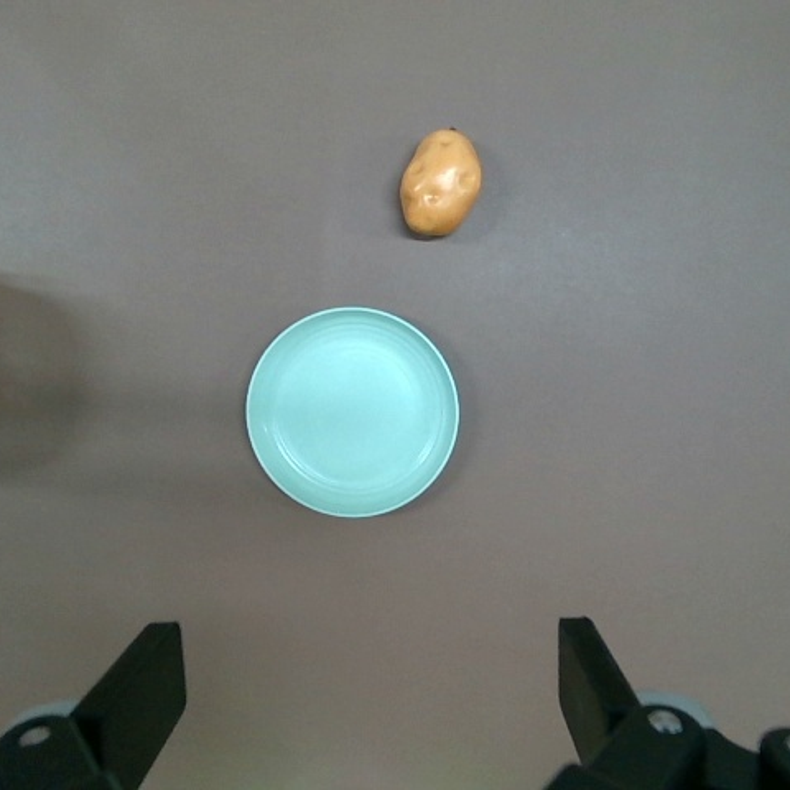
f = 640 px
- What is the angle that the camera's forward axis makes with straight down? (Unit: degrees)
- ~7 degrees
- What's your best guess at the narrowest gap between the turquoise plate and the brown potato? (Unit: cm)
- ~7.6 centimetres
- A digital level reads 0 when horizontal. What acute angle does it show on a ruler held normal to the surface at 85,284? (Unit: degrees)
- ~90 degrees
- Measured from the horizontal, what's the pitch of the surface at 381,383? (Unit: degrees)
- ~1 degree
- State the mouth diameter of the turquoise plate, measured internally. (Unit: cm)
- ~18.4 centimetres
